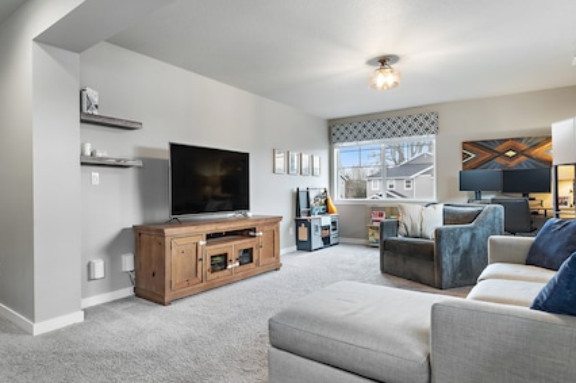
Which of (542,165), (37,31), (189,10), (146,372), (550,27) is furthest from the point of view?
(542,165)

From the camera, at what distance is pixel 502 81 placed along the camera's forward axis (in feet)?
16.9

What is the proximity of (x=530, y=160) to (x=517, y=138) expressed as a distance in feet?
1.20

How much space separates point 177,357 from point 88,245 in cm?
155

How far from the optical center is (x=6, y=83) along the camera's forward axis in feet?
8.62

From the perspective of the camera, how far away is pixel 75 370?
1903mm

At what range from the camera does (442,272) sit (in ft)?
12.6

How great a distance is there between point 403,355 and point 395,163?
19.1ft

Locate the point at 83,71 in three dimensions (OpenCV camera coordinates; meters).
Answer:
(-1.89, -1.10, 3.02)

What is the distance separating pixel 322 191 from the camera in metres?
6.72

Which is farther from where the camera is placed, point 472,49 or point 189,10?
point 472,49

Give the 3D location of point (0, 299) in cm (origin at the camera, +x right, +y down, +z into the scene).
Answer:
(-241, 91, 270)

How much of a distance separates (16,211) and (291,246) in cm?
416

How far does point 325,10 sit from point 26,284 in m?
3.14

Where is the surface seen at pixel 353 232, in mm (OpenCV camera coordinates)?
(1190, 772, 6997)

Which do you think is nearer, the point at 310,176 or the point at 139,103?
the point at 139,103

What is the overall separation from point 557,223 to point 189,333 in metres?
2.79

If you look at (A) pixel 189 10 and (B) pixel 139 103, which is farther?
(B) pixel 139 103

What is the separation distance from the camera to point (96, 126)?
312 cm

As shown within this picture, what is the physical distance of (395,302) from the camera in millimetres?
1783

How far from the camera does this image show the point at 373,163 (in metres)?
7.05

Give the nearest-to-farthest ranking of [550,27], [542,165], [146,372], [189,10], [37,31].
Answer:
[146,372]
[37,31]
[189,10]
[550,27]
[542,165]

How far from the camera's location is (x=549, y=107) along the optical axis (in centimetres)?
561
